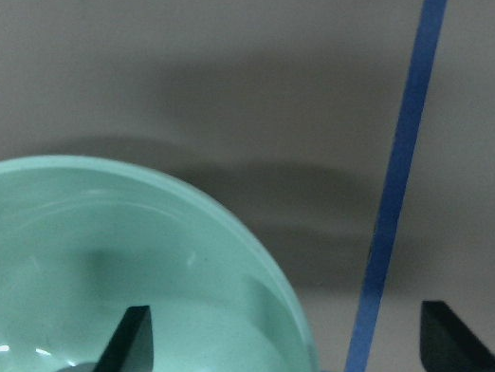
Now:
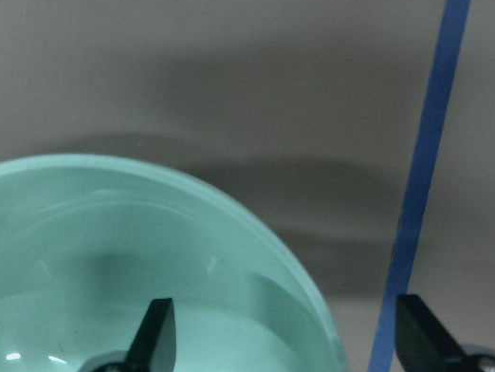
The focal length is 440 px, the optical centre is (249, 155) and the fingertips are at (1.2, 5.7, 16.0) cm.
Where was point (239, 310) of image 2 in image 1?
[222, 307]
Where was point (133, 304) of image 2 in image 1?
[120, 301]
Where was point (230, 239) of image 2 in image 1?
[214, 240]
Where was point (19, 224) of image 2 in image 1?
[12, 221]
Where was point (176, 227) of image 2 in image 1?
[163, 227]
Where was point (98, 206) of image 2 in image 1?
[88, 205]
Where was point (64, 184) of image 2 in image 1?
[56, 184]
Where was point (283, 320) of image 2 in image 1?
[263, 318]
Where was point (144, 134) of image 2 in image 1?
[134, 137]
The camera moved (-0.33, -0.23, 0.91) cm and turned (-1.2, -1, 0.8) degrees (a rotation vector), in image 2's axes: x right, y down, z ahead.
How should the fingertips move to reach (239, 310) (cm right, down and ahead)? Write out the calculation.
In image 1: (222, 307)
Lens distortion: small
Without the rotation = (222, 307) rotated by (1.2, 1, -0.8) degrees = (232, 297)
Parallax in y = 297 − 310 = -13 px
Pixels from centre = 297 − 155 = 142 px
Depth = (focal length × move down − pixels from centre × move ahead) ÷ parallax = (440 × (-0.23) − 142 × 0.91) ÷ (-13) = (-101.2 − 129.22) ÷ (-13) = -230.42 ÷ (-13) = 17.7 cm
Right of the camera = (x − centre x) × depth ÷ focal length = (239 − 249) × 17.7 ÷ 440 = -0.4 cm
Down from the camera = (y − centre y) × depth ÷ focal length = (310 − 155) × 17.7 ÷ 440 = 6.2 cm
Offset = (right, down, depth) − fingertips = (-0.4, 6.2, 17.7) − (1.2, 5.7, 16.0) = (-1.6, 0.5, 1.7) cm
Is that point where the fingertips would close? no
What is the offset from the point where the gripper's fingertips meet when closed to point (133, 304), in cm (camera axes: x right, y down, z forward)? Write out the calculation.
In image 1: (120, 301)
Lens distortion: small
Without the rotation = (120, 301) rotated by (1.2, 1, -0.8) degrees = (131, 292)
Parallax in y = 292 − 304 = -12 px
Pixels from centre = 292 − 155 = 137 px
Depth = (focal length × move down − pixels from centre × move ahead) ÷ parallax = (440 × (-0.23) − 137 × 0.91) ÷ (-12) = (-101.2 − 124.67) ÷ (-12) = -225.87 ÷ (-12) = 18.8 cm
Right of the camera = (x − centre x) × depth ÷ focal length = (133 − 249) × 18.8 ÷ 440 = -5.0 cm
Down from the camera = (y − centre y) × depth ÷ focal length = (304 − 155) × 18.8 ÷ 440 = 6.4 cm
Offset = (right, down, depth) − fingertips = (-5.0, 6.4, 18.8) − (1.2, 5.7, 16.0) = (-6.2, 0.7, 2.8) cm
Is that point where the fingertips would close? no
